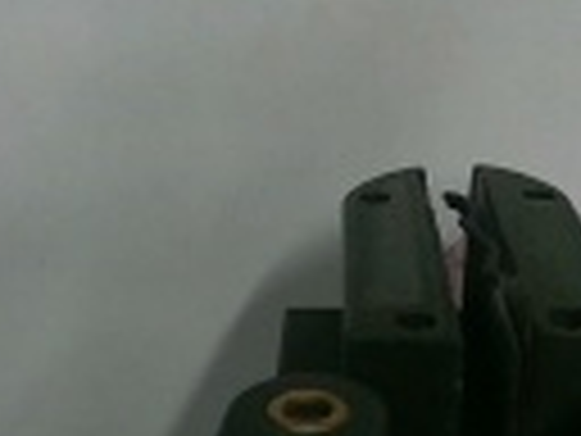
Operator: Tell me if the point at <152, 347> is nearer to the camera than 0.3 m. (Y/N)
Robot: Y
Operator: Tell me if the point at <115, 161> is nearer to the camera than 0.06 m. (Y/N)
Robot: N
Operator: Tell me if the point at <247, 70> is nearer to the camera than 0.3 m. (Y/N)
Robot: Y
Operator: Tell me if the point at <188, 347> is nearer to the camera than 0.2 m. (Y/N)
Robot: Y
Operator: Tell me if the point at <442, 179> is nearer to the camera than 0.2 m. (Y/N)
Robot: Y
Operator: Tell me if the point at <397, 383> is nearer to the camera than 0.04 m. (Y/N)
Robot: N
